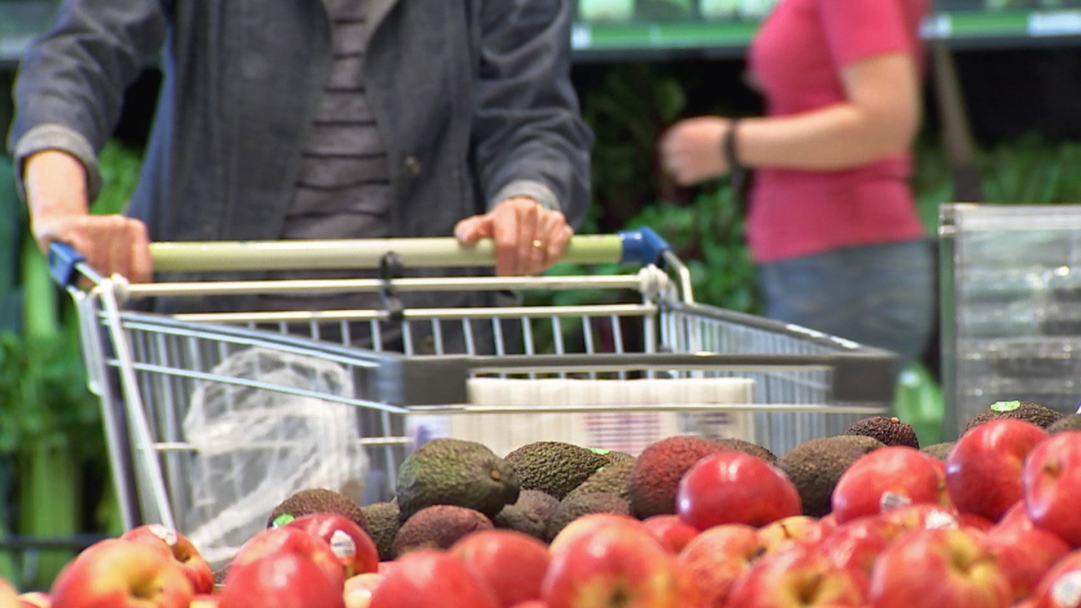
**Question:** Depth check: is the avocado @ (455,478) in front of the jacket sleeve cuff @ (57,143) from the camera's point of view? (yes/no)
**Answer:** yes

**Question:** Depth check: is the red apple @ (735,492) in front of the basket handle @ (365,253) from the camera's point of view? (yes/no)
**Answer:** yes

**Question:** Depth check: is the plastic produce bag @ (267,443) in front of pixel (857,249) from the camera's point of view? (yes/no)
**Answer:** yes

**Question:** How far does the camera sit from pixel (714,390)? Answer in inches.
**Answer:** 73 inches

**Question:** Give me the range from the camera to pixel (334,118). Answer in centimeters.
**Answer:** 233 centimeters

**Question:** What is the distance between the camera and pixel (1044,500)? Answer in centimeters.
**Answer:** 135 centimeters

